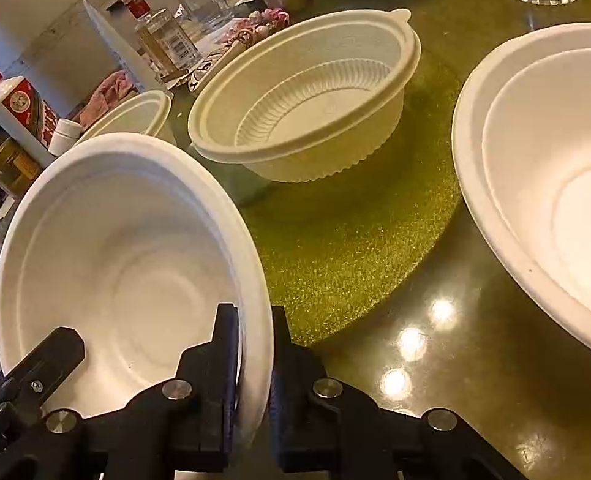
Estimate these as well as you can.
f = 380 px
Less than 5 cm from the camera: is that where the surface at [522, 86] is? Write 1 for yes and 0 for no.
0
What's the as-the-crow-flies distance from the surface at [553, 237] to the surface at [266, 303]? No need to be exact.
Roughly 12 cm.
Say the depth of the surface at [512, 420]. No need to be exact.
Roughly 12 cm.
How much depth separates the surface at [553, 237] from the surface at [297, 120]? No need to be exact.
Roughly 13 cm.
